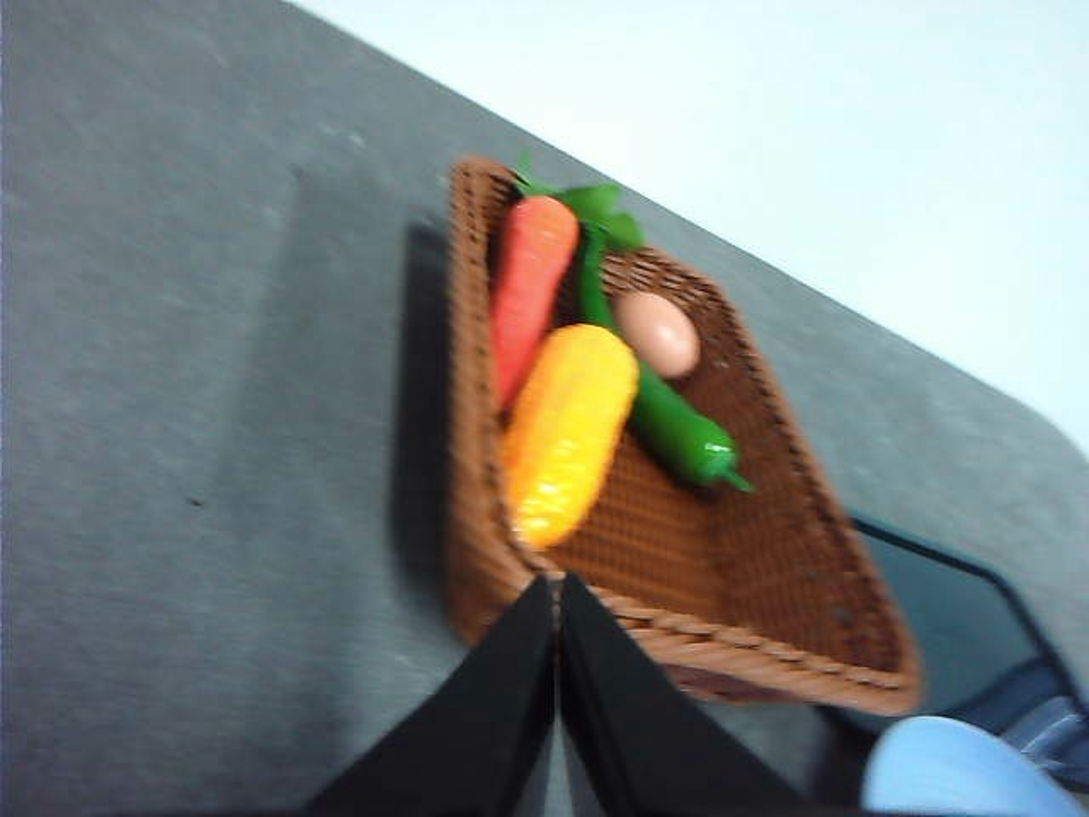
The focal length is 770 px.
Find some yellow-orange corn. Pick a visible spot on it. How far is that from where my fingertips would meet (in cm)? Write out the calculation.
Where the fingertips would meet: pixel (563, 595), depth ≈ 12.3 cm
Yellow-orange corn: pixel (572, 404), depth ≈ 30.2 cm
Ahead = object depth - fingertip depth = 30.2 - 12.3 = 17.9 cm
Right of the fingertips ≈ 0.5 cm
Down from the fingertips ≈ -3.2 cm
Straight-line distance = sqrt(ahead^2 + right^2 + down^2) = sqrt(17.9^2 + 0.5^2 + (-3.2)^2) = 18.2 cm
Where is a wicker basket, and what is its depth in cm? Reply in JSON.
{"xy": [754, 594], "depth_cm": 34.5}
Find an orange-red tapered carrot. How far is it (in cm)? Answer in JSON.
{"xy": [538, 239], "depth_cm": 39.2}
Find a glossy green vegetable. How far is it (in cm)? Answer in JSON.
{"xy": [693, 446], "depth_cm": 37.6}
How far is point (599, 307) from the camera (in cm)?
43.0
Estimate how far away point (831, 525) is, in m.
0.351
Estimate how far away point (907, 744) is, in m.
0.332
